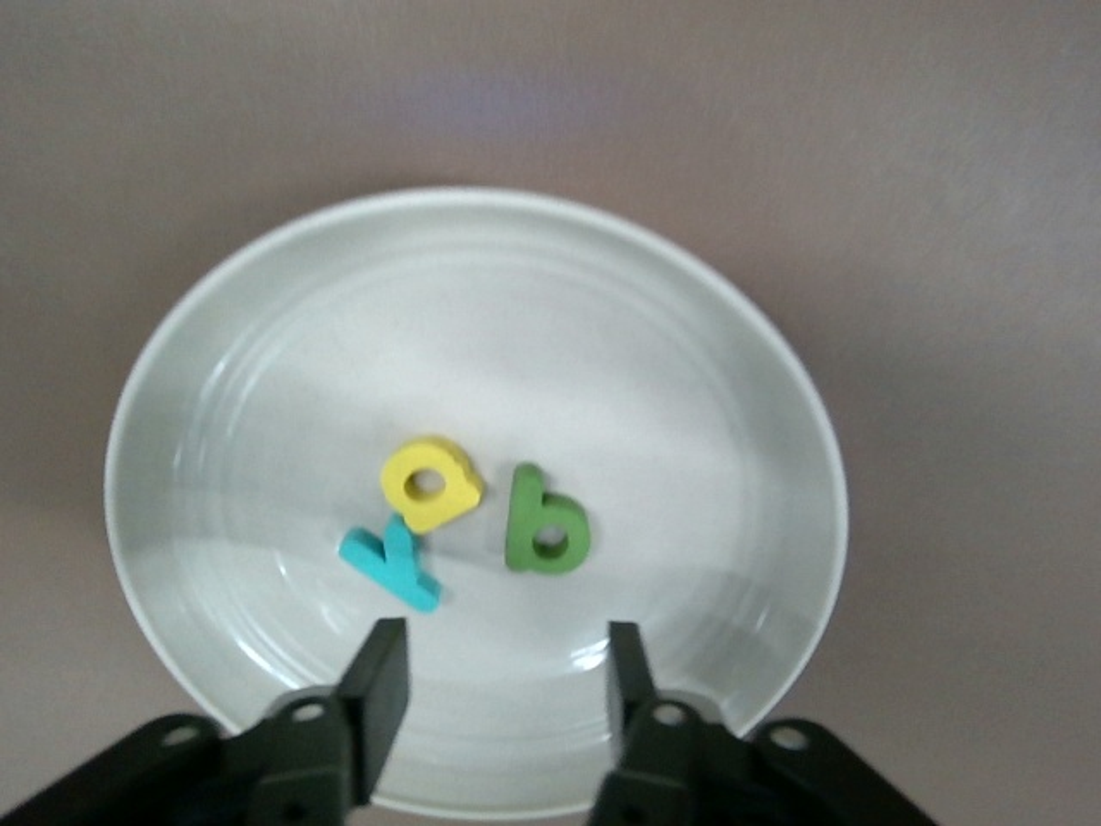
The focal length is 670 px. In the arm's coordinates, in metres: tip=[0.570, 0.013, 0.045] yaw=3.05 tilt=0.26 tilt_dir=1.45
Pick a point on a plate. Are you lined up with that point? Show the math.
Plate: at (518, 326)
Going straight down, the gripper lands at: (517, 573)
Error right in the image ≈ 0.001 m
Error up in the image ≈ 0.073 m
Image right, in the arm's axes = (cos(yaw), sin(yaw)) = (cos(3.05), sin(3.05)) = (-0.996, 0.091)
Image up, in the arm's axes = (-sin(yaw), cos(yaw)) = (-0.091, -0.996)
Move = error right × image right + error up × image up = 0.001 × (-0.996, 0.091) + 0.073 × (-0.091, -0.996) = (-0.008, -0.073) m
Target = tip + move = (0.570, 0.013) + (-0.008, -0.073) = (0.562, -0.060) m
Distance to move = √((-0.008)² + (-0.073)²) = 0.073 m
Lined up (within 0.02 m)? 0.073 ≥ 0.02, so no
